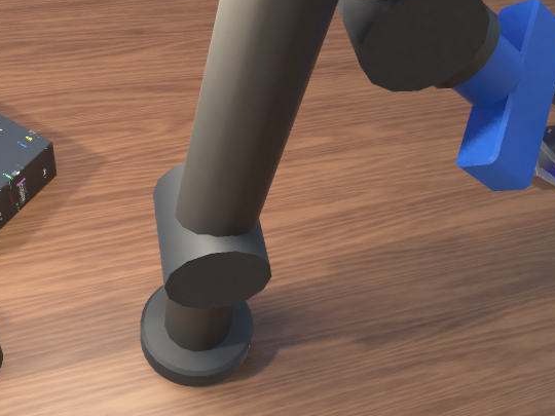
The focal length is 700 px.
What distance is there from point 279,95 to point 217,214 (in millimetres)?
131

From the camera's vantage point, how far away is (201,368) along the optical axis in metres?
0.721

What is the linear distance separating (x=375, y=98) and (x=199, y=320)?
0.530 meters

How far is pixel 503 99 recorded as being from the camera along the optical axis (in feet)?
1.827

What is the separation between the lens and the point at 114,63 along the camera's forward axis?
1027mm

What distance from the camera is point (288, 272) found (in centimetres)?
85.1

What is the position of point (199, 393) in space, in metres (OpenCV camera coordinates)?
(-0.082, 0.196, 0.740)

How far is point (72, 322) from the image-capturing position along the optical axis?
2.517 feet

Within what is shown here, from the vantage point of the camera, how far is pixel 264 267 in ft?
1.948

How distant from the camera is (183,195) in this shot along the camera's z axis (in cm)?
56.3

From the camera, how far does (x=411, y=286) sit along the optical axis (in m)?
0.868

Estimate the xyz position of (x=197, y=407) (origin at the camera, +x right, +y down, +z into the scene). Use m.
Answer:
(-0.083, 0.207, 0.731)

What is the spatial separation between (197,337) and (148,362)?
7.8 cm

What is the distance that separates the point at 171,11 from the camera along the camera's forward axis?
112.0cm

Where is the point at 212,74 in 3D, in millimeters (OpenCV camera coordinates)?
(-43, -88, 463)

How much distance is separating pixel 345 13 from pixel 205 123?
0.129 m

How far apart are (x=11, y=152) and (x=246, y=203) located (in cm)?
40.1
